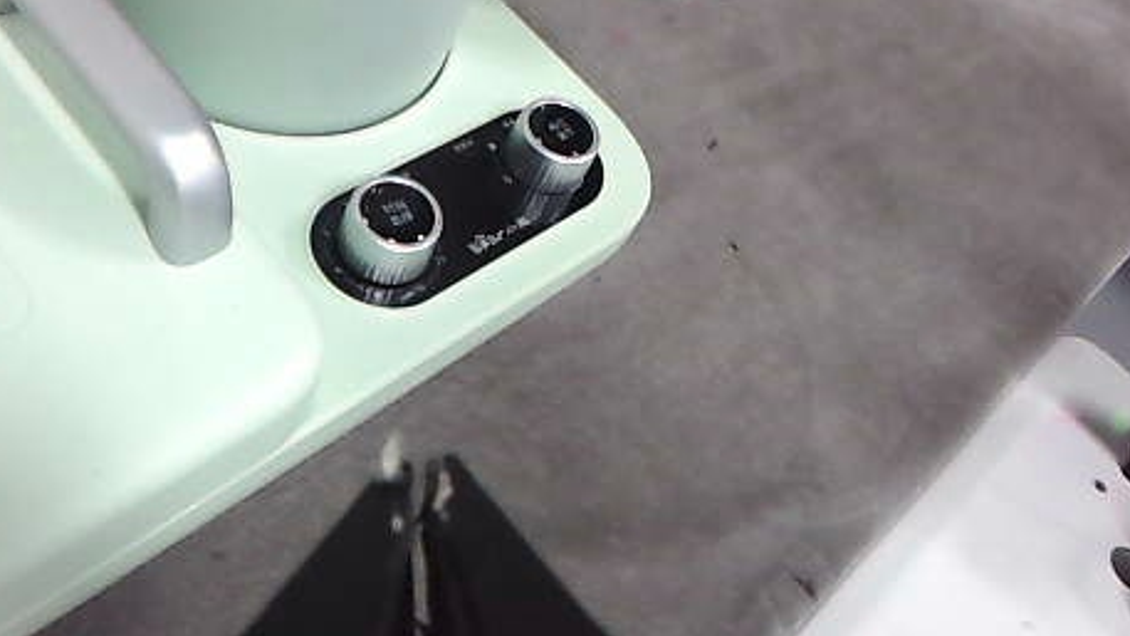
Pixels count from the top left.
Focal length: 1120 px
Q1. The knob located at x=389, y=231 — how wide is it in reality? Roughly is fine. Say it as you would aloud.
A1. three centimetres

